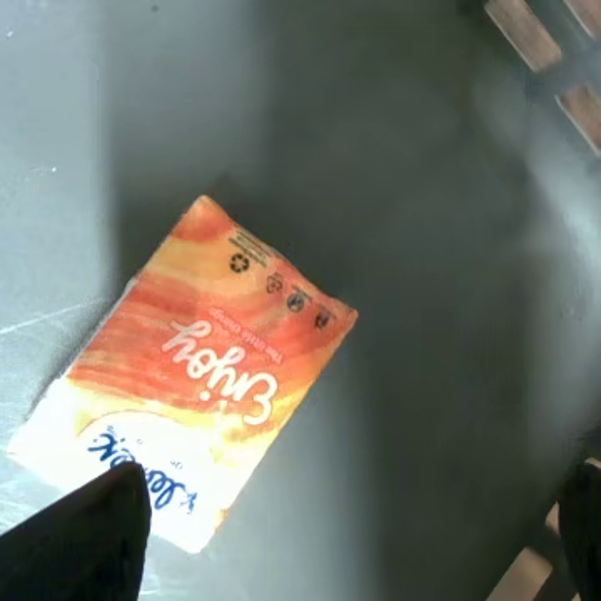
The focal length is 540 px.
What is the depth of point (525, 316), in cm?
18.4
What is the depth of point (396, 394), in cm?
17.0
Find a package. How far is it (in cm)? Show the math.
Pixel: (174, 398)
Opposite edges: (103, 323), (273, 438)
Span in the image = sqrt((273 - 103)^2 + (438 - 323)^2) = 205 px
True span ≈ 5.3 cm
Depth = focal length * true span / span in the image = 540 * 5.3 / 205 = 14.0 cm
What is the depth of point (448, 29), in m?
0.171
